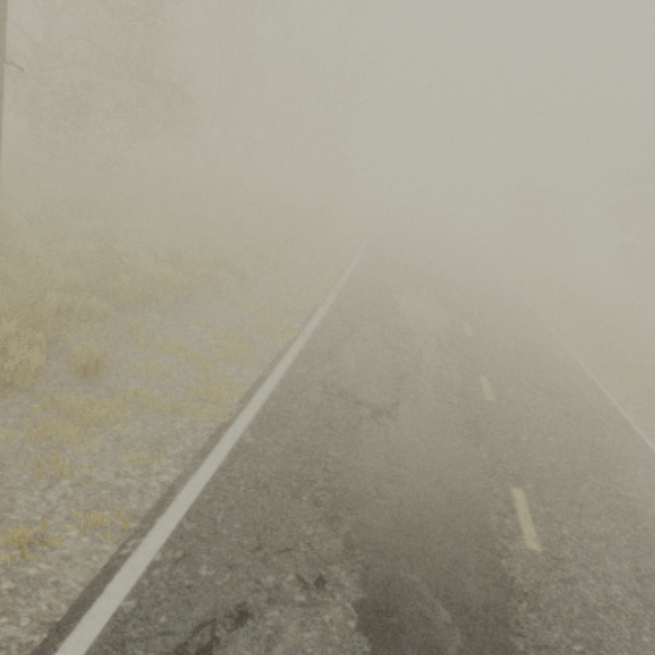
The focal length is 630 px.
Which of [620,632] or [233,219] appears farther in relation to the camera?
[233,219]

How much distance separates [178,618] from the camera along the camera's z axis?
441cm

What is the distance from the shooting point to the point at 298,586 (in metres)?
5.01

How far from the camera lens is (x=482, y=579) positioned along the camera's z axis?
5.67m

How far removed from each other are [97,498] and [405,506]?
10.2 feet

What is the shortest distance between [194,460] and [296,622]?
2.70m

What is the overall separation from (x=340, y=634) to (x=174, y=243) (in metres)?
12.7

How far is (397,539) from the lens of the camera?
6.01m

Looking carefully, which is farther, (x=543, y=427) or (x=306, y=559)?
(x=543, y=427)

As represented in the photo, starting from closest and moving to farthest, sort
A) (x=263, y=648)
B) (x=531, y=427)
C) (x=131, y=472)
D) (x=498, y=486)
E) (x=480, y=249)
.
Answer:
1. (x=263, y=648)
2. (x=131, y=472)
3. (x=498, y=486)
4. (x=531, y=427)
5. (x=480, y=249)

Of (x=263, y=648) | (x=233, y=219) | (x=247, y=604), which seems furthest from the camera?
(x=233, y=219)

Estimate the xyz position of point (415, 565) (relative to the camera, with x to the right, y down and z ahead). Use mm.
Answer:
(835, 2258, 5644)

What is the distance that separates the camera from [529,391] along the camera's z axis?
12.7m

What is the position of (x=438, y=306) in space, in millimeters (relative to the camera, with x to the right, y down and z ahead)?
(3321, -509, 18599)

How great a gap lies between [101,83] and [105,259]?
11643mm

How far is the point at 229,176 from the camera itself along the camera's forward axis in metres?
31.3

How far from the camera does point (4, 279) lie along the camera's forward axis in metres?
10.4

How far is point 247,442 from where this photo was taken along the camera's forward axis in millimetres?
7405

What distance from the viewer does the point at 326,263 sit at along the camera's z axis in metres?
21.3

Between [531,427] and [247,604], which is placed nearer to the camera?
[247,604]

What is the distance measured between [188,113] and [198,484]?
2051 centimetres
